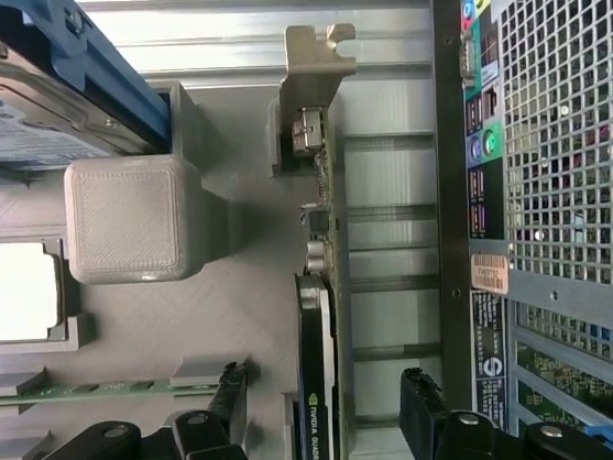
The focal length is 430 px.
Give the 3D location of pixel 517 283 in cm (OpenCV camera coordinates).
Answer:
(8.9, 2.3, 18.2)

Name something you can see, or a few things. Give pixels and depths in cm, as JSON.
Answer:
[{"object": "gpu", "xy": [318, 408], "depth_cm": 16.2}]

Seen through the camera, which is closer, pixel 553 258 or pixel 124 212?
pixel 124 212

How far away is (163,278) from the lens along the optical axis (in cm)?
9.9

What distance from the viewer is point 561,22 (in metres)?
0.152

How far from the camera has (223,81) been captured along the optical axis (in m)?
0.243

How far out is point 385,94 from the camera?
0.806 feet

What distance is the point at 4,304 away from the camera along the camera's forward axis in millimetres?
215

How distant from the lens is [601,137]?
0.434ft

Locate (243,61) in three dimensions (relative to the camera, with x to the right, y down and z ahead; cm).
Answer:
(-3.5, -9.4, 24.3)

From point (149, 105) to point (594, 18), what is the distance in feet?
0.512

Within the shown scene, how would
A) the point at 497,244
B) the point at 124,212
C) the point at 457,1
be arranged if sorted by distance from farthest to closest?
the point at 457,1, the point at 497,244, the point at 124,212

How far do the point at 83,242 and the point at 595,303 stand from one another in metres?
0.148

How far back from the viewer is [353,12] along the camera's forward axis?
0.245 m

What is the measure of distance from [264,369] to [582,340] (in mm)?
153

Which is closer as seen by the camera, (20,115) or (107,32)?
(20,115)

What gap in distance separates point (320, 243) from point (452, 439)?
0.092 m

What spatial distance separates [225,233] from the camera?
211 mm
